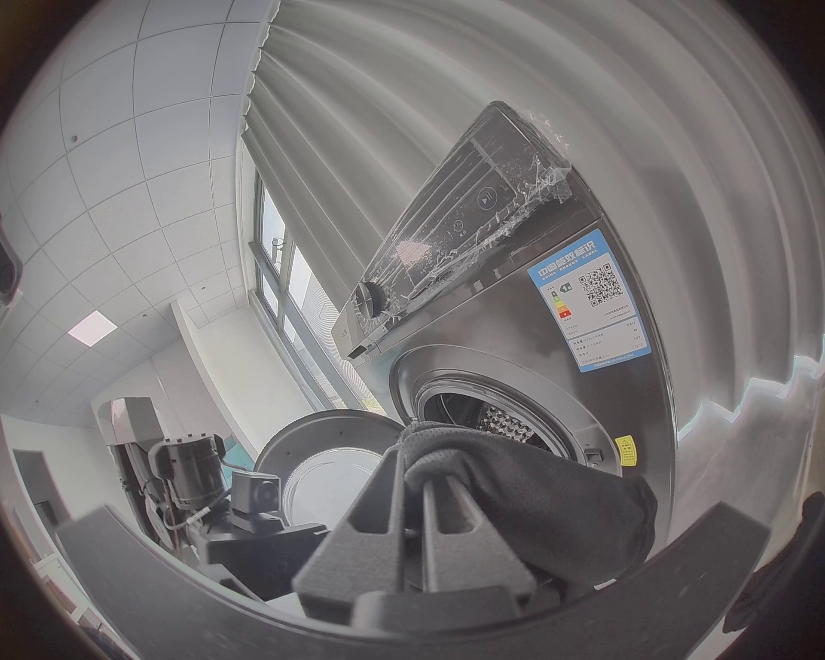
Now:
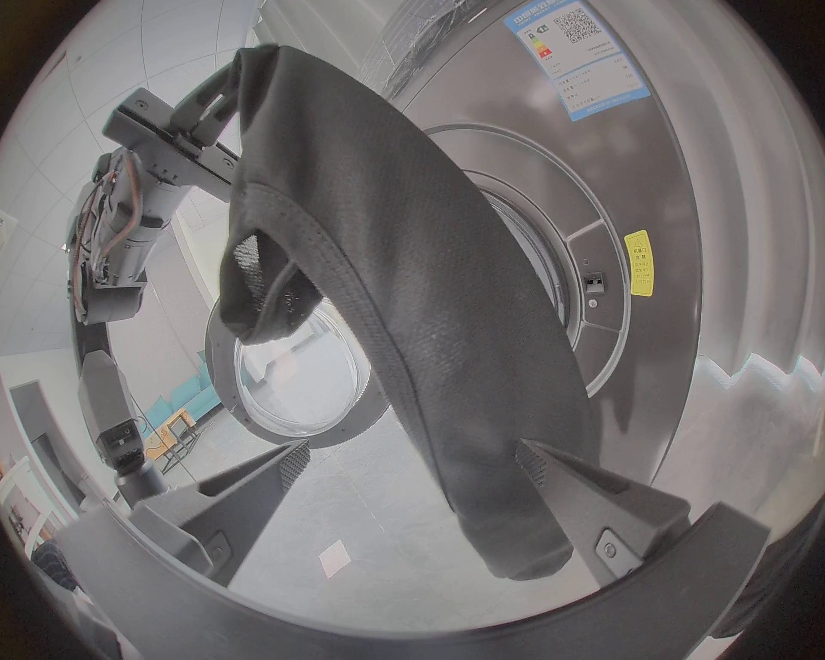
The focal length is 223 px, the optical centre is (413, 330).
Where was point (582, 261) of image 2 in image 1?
[584, 443]
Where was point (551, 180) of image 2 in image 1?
[559, 400]
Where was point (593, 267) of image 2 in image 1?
[593, 447]
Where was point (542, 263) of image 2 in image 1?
[554, 444]
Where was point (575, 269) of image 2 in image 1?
[579, 447]
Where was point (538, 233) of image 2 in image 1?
[550, 425]
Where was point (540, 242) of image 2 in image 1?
[551, 432]
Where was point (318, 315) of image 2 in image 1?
[359, 467]
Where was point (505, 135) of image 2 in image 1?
[522, 367]
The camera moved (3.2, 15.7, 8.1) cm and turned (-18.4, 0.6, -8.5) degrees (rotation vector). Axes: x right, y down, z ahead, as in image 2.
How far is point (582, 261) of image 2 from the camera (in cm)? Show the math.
In image 1: (584, 443)
Lens distortion: too large to triangulate
Depth by eye ≈ 17.1 cm
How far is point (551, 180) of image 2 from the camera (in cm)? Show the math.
In image 1: (559, 400)
Lens distortion: too large to triangulate
Depth by eye ≈ 15.0 cm
